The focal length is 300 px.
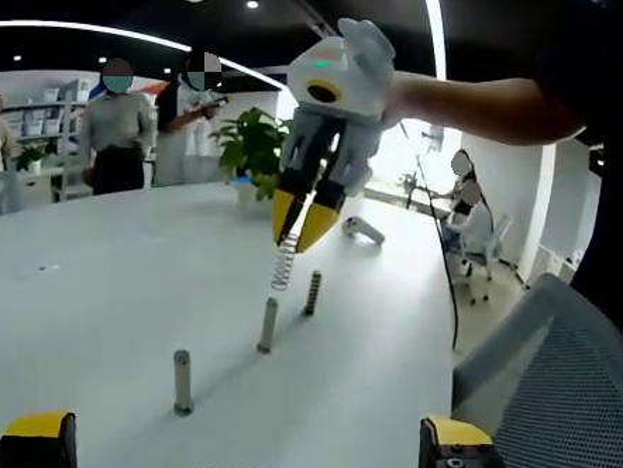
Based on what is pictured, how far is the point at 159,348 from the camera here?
0.25 meters

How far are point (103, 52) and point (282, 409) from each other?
17.732 ft

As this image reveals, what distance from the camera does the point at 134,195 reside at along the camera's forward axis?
100.0cm

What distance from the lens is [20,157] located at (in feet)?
5.92

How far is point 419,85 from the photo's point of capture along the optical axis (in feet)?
0.92

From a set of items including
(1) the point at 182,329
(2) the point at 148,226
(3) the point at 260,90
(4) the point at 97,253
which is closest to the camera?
(1) the point at 182,329

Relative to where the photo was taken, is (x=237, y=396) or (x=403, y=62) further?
(x=403, y=62)

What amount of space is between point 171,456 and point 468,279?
4095 millimetres

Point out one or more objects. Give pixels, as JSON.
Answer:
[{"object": "grey mesh chair", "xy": [571, 399]}]

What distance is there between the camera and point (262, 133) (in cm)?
79.4

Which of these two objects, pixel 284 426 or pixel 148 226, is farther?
pixel 148 226

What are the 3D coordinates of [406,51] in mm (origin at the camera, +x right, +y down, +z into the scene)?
(1589, -2857, 3864)

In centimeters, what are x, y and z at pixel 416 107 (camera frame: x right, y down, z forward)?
(11.6, -13.6, 28.7)

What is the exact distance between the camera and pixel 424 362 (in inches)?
12.27

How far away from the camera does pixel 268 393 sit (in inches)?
8.88

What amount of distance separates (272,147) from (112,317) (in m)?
0.63

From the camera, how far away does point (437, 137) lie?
11.042ft

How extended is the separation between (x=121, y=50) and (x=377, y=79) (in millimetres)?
5389
